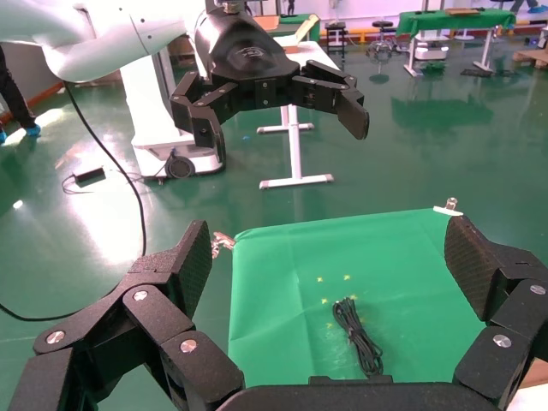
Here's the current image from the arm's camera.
depth to the point at (x=313, y=308):
0.74 m
depth order the point at (x=301, y=287) vs the point at (x=408, y=350) - farther:
the point at (x=301, y=287)
camera depth of the point at (x=402, y=240):
0.90 m
spatial distance the point at (x=408, y=350) to the point at (x=301, y=287):
0.25 m
the point at (x=353, y=372) camera distance:
0.62 m
